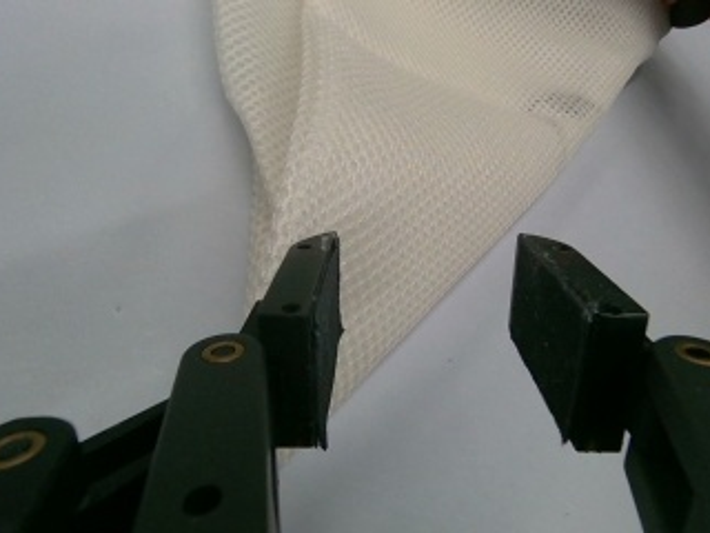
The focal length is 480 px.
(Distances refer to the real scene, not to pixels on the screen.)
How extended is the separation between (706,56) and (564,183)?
0.843ft

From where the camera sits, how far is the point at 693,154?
322mm

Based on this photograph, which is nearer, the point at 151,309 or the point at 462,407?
the point at 151,309

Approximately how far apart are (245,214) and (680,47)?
1.284ft

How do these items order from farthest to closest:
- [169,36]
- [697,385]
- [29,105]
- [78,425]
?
1. [169,36]
2. [29,105]
3. [78,425]
4. [697,385]

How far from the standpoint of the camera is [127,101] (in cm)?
17.5

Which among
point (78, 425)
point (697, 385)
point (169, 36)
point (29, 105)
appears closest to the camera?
point (697, 385)

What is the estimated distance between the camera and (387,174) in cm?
18.4

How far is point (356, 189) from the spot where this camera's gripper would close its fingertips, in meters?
0.074

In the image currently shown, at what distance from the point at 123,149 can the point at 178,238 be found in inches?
1.46

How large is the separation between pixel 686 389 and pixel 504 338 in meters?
0.142

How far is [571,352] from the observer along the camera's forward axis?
7.9 cm

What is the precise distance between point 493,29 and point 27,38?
21.2cm

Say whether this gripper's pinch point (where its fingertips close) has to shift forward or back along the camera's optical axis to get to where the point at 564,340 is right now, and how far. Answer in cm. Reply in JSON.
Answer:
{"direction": "back", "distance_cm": 2.9}

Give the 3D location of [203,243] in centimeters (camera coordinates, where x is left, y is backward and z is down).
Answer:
(5.2, -16.7, -0.8)

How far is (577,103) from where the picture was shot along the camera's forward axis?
0.258 m

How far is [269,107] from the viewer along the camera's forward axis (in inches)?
7.36

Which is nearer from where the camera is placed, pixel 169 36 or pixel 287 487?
pixel 287 487

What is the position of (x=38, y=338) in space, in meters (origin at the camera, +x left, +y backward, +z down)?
(0.089, -0.140, 0.020)

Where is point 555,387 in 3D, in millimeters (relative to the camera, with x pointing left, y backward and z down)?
(-36, -85, 22)

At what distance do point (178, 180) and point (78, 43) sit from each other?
6.2 centimetres

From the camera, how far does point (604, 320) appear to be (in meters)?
0.073

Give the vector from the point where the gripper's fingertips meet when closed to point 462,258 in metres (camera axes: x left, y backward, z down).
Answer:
(-0.028, -0.082, -0.005)

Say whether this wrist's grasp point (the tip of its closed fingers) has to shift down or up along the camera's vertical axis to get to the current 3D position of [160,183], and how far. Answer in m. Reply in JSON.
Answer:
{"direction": "up", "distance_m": 0.031}

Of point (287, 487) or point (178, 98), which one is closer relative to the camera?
point (287, 487)

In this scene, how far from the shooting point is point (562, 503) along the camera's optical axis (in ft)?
0.602

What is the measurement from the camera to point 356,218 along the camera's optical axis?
0.571 feet
